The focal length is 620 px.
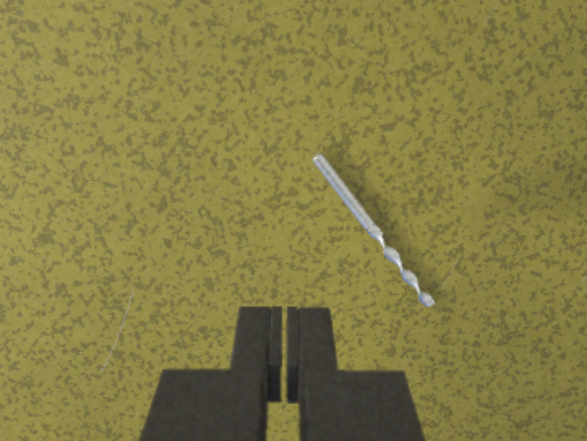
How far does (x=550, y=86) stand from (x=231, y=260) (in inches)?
3.79

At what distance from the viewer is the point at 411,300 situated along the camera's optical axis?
0.18 meters

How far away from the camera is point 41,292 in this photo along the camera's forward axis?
176 millimetres

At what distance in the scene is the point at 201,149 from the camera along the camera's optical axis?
6.50 inches

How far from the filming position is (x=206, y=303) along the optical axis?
0.585ft

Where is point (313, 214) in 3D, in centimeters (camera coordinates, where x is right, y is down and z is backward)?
(0.6, -0.1, -17.1)

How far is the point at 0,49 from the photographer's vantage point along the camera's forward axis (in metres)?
0.16

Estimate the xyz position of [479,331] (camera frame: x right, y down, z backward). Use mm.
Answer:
(55, 33, -183)

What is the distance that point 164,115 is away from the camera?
0.533 ft

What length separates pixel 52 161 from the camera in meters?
0.17

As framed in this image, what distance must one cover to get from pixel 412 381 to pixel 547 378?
0.04m

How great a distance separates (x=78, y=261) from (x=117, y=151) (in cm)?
3.4

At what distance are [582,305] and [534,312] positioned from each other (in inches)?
0.56

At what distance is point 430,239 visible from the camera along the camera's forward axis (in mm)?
174

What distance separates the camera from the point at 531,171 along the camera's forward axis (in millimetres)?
169

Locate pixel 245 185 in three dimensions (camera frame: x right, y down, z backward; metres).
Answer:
(-0.013, -0.009, -0.168)
